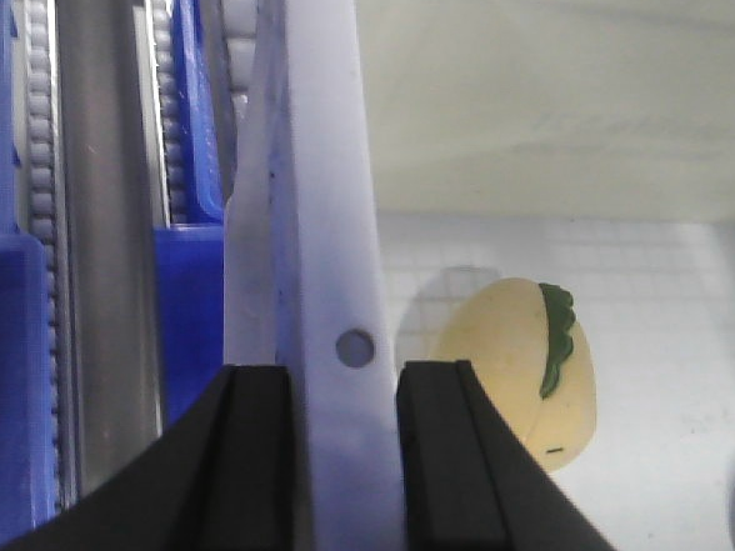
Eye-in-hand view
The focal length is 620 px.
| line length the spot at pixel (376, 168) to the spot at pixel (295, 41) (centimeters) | 20.6 |
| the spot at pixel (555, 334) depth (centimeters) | 28.8 |
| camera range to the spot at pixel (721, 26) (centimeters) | 24.3 |
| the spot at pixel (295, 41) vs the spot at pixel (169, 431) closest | spot at pixel (169, 431) |
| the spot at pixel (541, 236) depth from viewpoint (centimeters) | 38.6 |
